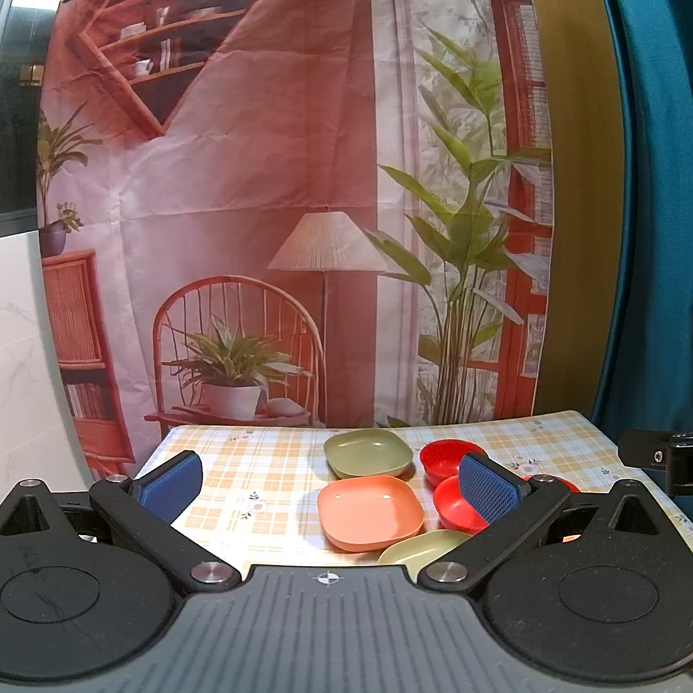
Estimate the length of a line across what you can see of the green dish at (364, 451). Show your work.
Real size ≈ 15.9 cm
Edges: (325, 454), (412, 451)
Size in the image = √((412 − 325)² + (454 − 451)²) = 87 px
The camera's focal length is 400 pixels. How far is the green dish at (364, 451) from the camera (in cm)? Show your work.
Depth = focal length × real size / size in the image = 400 × 15.9 / 87 = 73.1 cm
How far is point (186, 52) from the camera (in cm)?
65.3
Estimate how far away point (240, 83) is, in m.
0.685
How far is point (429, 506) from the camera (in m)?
0.592
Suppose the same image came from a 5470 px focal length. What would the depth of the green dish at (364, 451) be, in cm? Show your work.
Depth = focal length × real size / size in the image = 5470 × 15.9 / 87 = 999.7 cm
